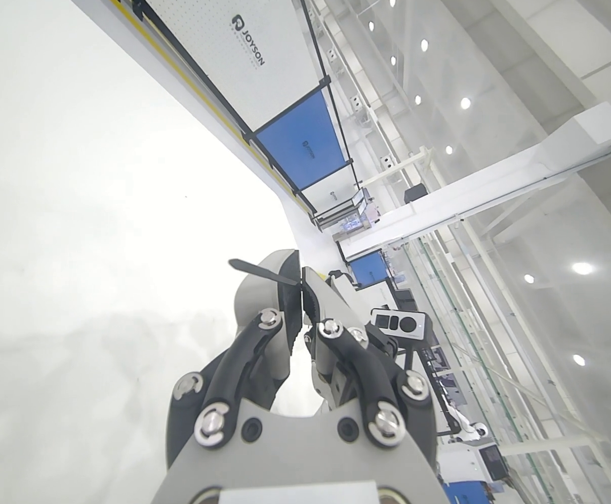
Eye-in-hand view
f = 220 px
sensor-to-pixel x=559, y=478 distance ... 11.9 ft.
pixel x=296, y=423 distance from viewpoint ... 0.2 ft.
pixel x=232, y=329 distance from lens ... 1.0 ft.
